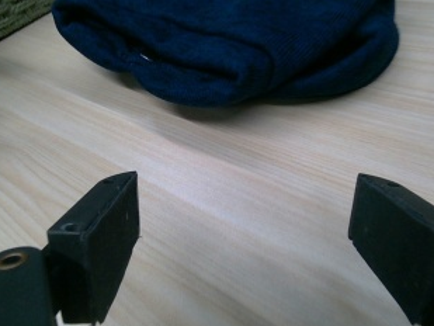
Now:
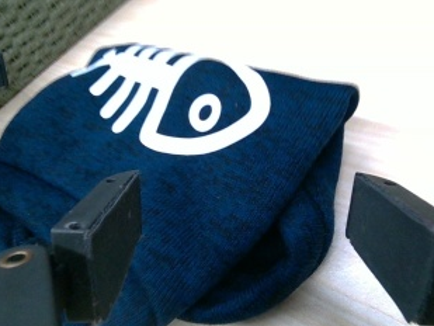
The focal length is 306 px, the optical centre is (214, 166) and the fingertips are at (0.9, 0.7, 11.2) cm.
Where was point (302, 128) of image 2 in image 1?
out of view
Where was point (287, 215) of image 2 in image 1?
[365, 23]
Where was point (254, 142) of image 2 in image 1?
out of view
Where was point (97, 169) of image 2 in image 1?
[193, 4]
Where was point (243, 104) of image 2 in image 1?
out of view
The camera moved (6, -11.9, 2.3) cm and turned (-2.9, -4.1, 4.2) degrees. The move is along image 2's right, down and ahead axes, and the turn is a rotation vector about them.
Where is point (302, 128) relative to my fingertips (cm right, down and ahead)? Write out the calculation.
Same point in image 1: out of view, so can't triangulate
Depth: about 14.4 cm
Right of the camera = (x - centre x) * depth / focal length = (302 - 214) * 14.4 / 306 = 4.1 cm
Down from the camera = (y - centre y) * depth / focal length = (128 - 166) * 14.4 / 306 = -1.8 cm
From the fingertips = (right, down, depth) - fingertips = (4.1, -1.8, 14.4) - (0.9, 0.7, 11.2) = (3.2, -2.5, 3.2) cm
If I closed now, would that point be between the fingertips? no
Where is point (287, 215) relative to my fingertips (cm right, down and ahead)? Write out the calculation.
Same point in image 1: (365, 23)
Lens distortion: small
With the camera's turn undone = (365, 23) rotated by (2.9, 4.1, -4.2) degrees = (385, -15)
Shift in y = -15 - 215 = -230 px
Pixels from centre = -15 - 166 = -181 px
Depth = (focal length * move down - pixels from centre * move ahead) / shift = (306 * (-11.9) - (-181) * 2.3) / (-230) = (-3641.4 - (-416.3)) / (-230) = -3225.1 / (-230) = 14.0 cm
Right of the camera = (x - centre x) * depth / focal length = (287 - 214) * 14.0 / 306 = 3.3 cm
Down from the camera = (y - centre y) * depth / focal length = (215 - 166) * 14.0 / 306 = 2.2 cm
From the fingertips = (right, down, depth) - fingertips = (3.3, 2.2, 14.0) - (0.9, 0.7, 11.2) = (2.4, 1.5, 2.8) cm
If I closed now, would that point be between the fingertips? no
